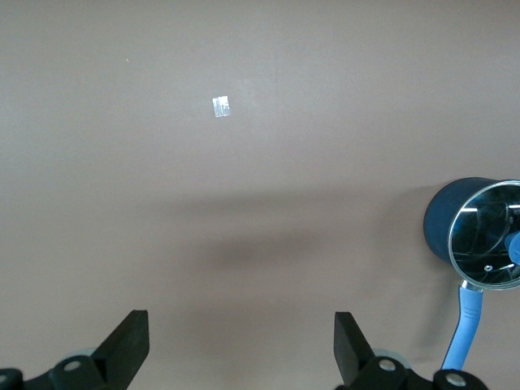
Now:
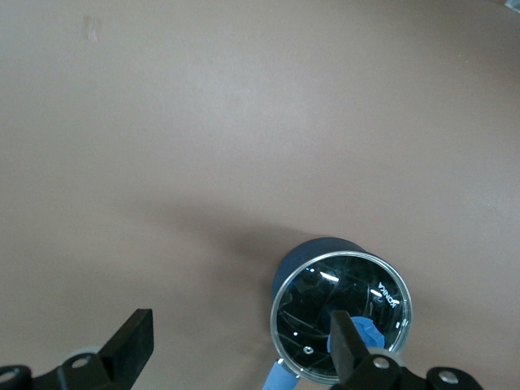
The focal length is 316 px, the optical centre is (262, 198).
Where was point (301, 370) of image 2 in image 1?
[486, 285]
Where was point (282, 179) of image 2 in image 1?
[402, 153]
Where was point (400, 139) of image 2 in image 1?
[485, 79]
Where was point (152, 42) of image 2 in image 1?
[266, 95]
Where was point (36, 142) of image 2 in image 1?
[213, 206]
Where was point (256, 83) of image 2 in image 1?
[355, 89]
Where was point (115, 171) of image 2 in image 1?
[277, 202]
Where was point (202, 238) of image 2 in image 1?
[359, 222]
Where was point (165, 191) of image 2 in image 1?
[318, 200]
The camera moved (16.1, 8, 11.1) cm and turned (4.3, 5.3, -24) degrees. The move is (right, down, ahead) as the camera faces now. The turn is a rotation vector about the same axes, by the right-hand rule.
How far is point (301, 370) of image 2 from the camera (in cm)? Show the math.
Same point in image 1: (486, 285)
Lens distortion: small
Without the rotation = (486, 285) rotated by (-4.3, -5.3, 24) degrees = (395, 382)
Parallax in x = 395 - 301 = 94 px
Pixels from centre = 395 - 262 = 133 px
Depth = (focal length · move right - pixels from centre · move ahead) / parallax = (316 · 16.1 - 133 · 11.1) / 94 = (5087.6 - 1476.3) / 94 = 3611.3 / 94 = 38.4 cm
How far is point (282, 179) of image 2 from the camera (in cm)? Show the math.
Same point in image 1: (402, 153)
Lens distortion: small
Without the rotation = (402, 153) rotated by (-4.3, -5.3, 24) degrees = (370, 230)
Parallax in x = 370 - 282 = 88 px
Pixels from centre = 370 - 262 = 108 px
Depth = (focal length · move right - pixels from centre · move ahead) / parallax = (316 · 16.1 - 108 · 11.1) / 88 = (5087.6 - 1198.8) / 88 = 3888.8 / 88 = 44.2 cm
